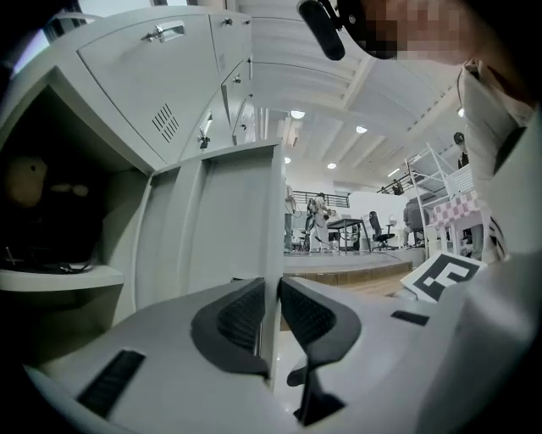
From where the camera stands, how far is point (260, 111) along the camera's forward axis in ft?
12.957

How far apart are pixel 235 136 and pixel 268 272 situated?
0.767 m

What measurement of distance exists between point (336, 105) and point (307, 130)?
11.969ft

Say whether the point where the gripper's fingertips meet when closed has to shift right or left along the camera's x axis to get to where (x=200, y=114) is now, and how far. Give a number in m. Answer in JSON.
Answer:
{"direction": "left", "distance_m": 0.222}

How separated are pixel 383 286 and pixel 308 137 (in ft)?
19.959

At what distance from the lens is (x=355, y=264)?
111.6cm

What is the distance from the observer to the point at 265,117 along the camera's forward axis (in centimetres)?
415.9

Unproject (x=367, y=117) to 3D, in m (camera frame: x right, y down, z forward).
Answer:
(1.812, -1.880, 1.701)

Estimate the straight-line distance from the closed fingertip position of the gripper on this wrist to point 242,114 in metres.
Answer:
0.988

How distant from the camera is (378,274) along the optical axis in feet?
2.826

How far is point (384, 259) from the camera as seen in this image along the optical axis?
128.3 centimetres

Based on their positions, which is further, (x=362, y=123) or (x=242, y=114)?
(x=362, y=123)

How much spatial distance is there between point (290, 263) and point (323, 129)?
5.696 meters

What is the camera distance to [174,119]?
199 mm

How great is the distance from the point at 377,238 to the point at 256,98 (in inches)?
167.94

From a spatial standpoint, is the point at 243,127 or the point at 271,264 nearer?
the point at 271,264

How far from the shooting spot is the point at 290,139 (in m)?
5.310

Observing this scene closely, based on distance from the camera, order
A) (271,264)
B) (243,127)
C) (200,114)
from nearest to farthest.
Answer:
1. (271,264)
2. (200,114)
3. (243,127)

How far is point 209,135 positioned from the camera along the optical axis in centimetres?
37.5

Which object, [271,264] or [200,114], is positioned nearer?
[271,264]

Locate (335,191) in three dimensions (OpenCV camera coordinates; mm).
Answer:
(3672, -1483, 6823)

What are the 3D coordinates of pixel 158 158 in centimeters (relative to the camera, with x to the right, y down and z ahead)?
(-22.1, -11.5, 18.9)

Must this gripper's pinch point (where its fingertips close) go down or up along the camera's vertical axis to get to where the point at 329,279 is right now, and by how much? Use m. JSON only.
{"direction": "down", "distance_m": 0.408}

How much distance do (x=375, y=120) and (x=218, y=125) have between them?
297.6 centimetres

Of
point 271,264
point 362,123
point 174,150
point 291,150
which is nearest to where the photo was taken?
point 271,264

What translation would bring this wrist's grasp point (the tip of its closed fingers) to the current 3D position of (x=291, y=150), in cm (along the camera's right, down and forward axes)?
(99.3, -339.8, 585.1)

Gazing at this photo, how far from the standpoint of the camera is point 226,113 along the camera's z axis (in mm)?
482
